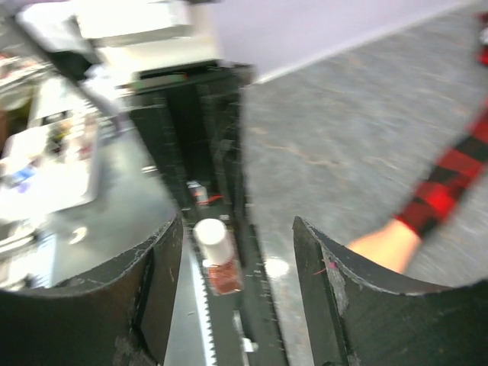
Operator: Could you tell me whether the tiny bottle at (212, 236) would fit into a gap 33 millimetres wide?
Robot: Yes
